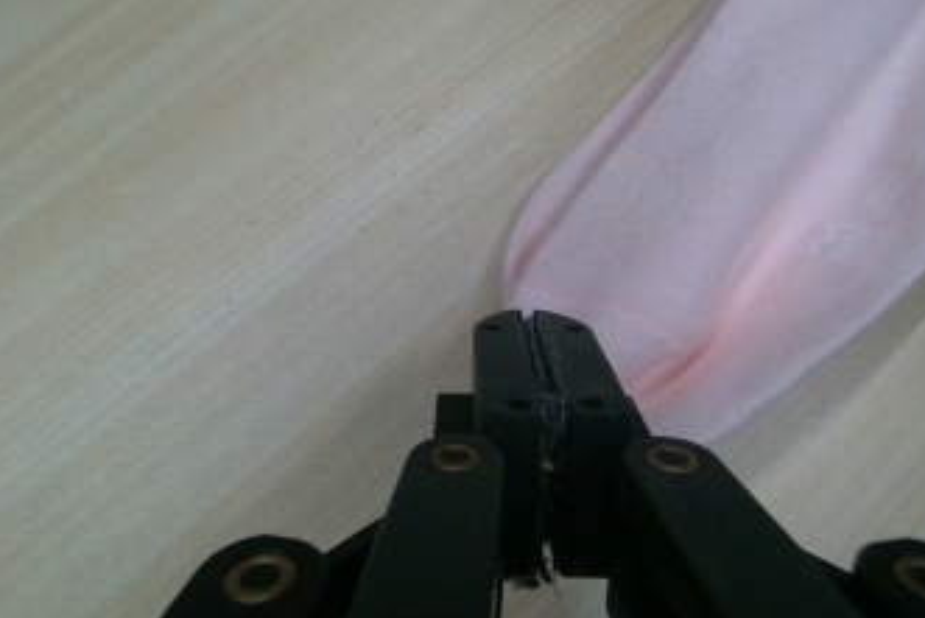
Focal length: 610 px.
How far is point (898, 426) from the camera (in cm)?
13.3
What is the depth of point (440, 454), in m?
0.072
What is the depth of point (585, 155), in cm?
13.9
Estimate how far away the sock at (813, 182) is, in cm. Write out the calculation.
Real size ≈ 7.5 cm
Edge pixels: (680, 40), (908, 283)
Apparent size = √((908 − 680)² + (283 − 40)²) = 333 px
Distance = focal length × real size / apparent size = 610 × 7.5 / 333 = 13.7 cm
